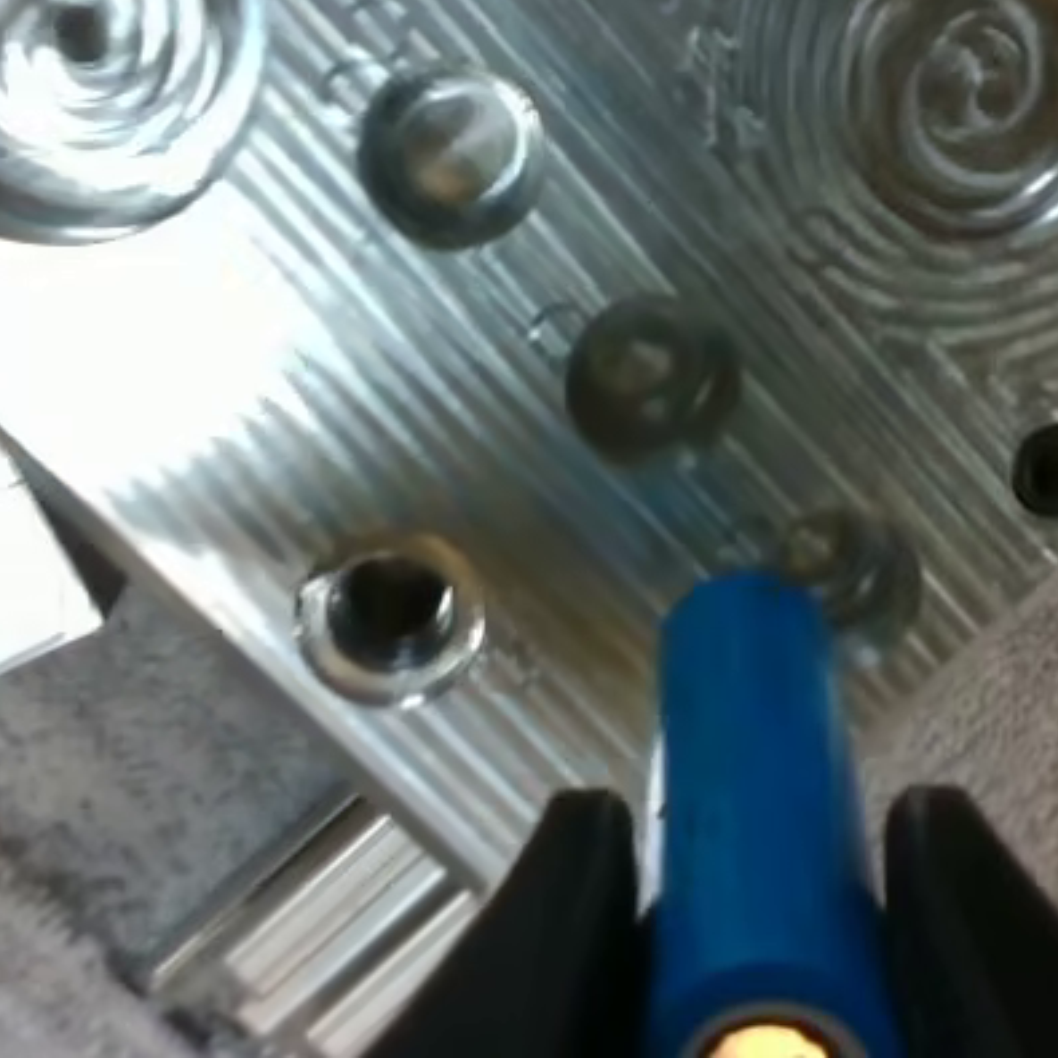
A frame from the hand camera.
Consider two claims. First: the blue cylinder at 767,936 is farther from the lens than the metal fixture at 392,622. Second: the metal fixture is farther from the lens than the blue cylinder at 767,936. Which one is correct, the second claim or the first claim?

The second claim

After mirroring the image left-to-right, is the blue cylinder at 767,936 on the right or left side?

Left

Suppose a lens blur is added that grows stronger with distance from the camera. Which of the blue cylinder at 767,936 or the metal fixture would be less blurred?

The blue cylinder

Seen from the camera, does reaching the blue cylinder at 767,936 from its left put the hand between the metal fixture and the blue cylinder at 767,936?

Yes

